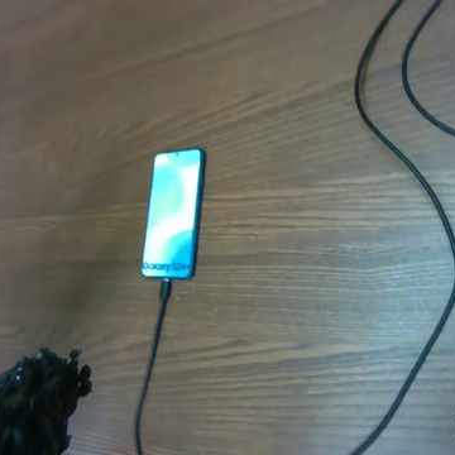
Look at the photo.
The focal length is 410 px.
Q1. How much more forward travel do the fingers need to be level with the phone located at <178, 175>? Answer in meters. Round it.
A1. approx. 0.41 meters

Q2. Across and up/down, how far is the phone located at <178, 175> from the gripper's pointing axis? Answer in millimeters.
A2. 121 millimeters to the left, 82 millimeters down

